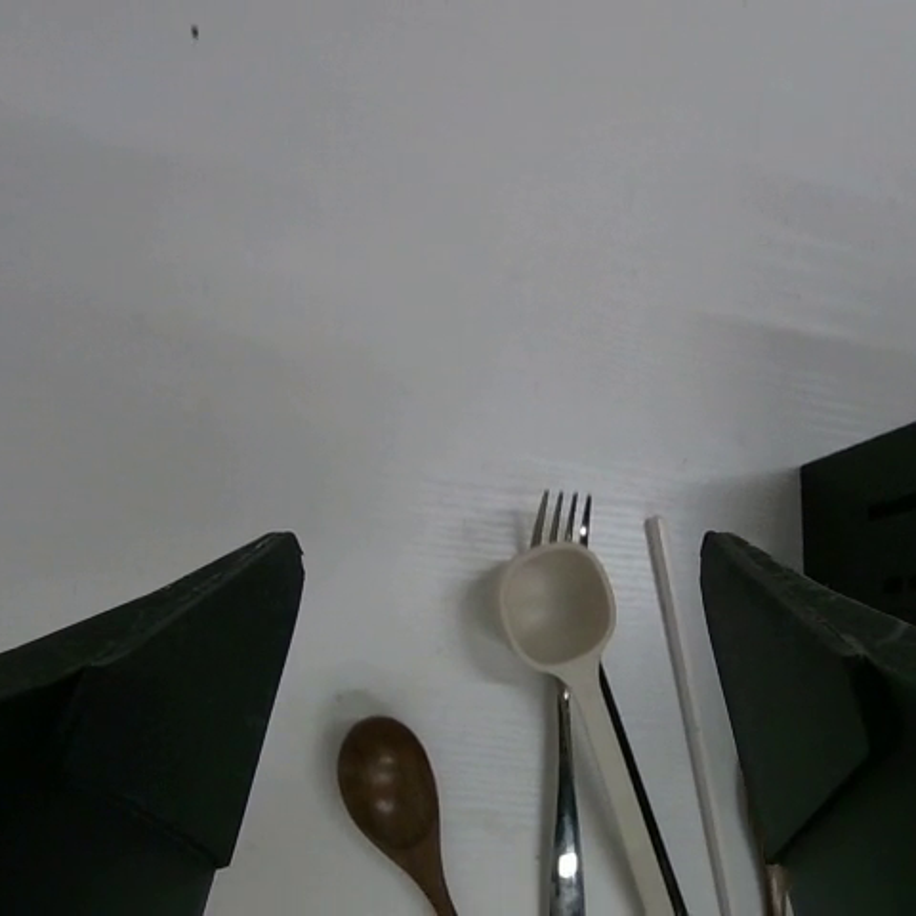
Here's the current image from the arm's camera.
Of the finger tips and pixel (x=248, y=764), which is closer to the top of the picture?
the finger tips
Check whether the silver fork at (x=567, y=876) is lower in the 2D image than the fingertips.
yes
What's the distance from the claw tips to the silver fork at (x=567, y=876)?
192 mm
